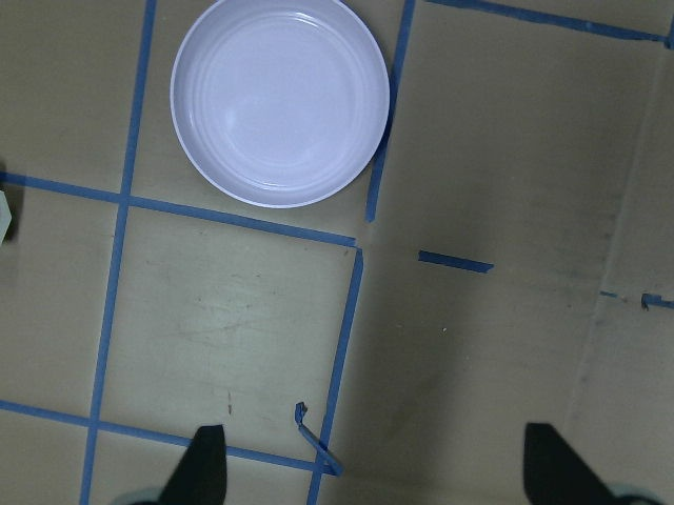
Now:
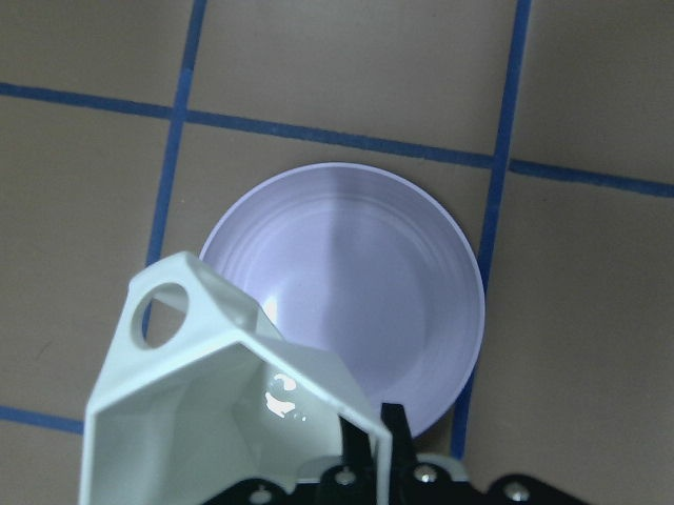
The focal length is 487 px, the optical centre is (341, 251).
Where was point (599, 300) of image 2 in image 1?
[478, 98]
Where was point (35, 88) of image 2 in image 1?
out of view
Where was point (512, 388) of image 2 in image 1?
[413, 159]
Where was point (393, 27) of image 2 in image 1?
out of view
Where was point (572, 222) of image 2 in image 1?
[462, 40]
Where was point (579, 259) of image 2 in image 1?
[466, 67]
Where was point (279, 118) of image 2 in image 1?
out of view
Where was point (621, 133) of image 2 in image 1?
out of view
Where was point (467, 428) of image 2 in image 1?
[381, 187]
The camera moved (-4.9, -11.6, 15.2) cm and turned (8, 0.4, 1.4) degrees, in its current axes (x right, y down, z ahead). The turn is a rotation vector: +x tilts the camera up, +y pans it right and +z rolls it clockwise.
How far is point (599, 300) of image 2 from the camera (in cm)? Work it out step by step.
Same point in image 1: (478, 98)
Lens distortion: small
Without the rotation = (478, 98) rotated by (-8, -0.4, -1.4) degrees = (467, 167)
Shift in y = 167 - 300 = -133 px
Pixels from centre = 167 - 251 = -84 px
Depth = (focal length · move down - pixels from centre · move ahead) / shift = (487 · (-11.6) - (-84) · 15.2) / (-133) = (-5649.2 - (-1276.8)) / (-133) = -4372.4 / (-133) = 32.9 cm
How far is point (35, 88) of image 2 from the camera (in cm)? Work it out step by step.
Same point in image 1: out of view, so can't triangulate
Depth ≈ 34.0 cm
